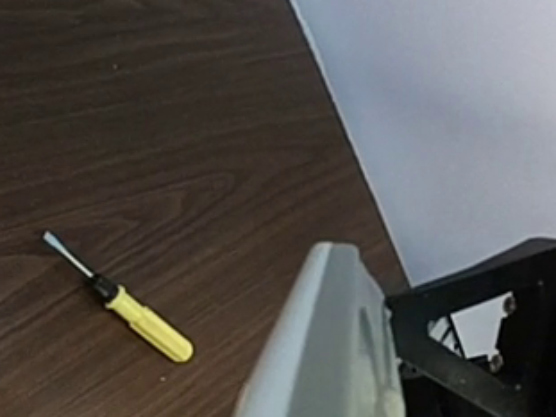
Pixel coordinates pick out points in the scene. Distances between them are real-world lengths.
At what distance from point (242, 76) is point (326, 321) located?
1.907ft

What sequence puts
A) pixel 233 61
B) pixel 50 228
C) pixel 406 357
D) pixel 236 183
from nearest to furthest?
pixel 406 357, pixel 50 228, pixel 236 183, pixel 233 61

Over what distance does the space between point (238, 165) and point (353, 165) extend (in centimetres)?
23.0

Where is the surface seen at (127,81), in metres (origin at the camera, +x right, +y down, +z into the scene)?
(-0.133, -0.110, 0.511)

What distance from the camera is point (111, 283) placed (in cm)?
42.0

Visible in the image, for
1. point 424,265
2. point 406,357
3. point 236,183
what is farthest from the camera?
point 424,265

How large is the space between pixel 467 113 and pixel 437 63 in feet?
0.26

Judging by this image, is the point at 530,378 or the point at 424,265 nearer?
the point at 530,378

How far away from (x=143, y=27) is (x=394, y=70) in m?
0.38

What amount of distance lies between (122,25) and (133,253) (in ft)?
0.70

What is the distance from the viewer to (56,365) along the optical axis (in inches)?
14.98

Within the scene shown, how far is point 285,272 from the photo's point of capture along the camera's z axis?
1.984 ft

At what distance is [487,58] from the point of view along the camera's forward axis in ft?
2.39

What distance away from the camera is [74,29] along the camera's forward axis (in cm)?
47.7

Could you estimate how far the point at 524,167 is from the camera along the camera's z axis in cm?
73.8

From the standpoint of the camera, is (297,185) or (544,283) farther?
(297,185)

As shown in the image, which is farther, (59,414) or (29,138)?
(29,138)

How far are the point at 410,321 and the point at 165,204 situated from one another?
37.2cm

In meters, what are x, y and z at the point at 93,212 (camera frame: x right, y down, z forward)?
(-0.140, 0.003, 0.445)

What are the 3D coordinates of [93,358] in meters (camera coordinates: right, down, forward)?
(-0.130, 0.106, 0.405)

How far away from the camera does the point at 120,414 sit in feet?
1.33

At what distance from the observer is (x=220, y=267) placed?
0.54 metres

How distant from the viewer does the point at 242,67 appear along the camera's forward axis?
65.1 cm
